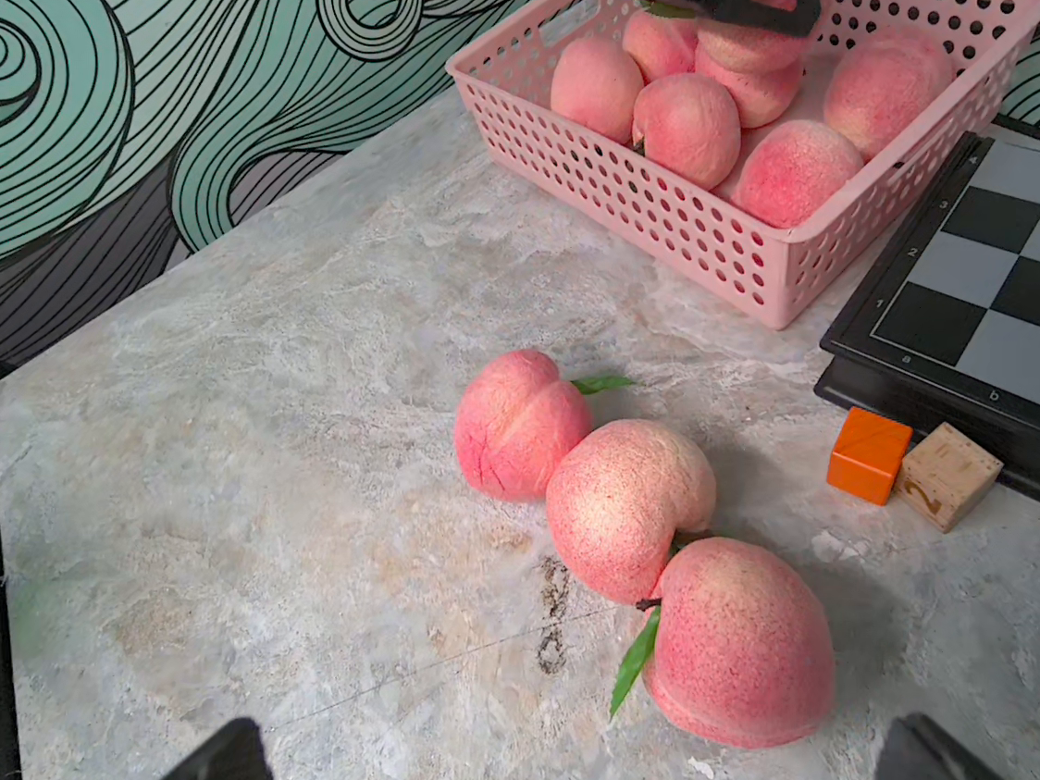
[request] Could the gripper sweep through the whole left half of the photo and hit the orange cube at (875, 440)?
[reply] No
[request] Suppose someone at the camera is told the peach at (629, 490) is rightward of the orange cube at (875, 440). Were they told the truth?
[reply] No
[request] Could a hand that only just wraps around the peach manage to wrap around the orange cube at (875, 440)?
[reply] Yes
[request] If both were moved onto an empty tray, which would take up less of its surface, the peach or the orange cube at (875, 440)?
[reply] The orange cube
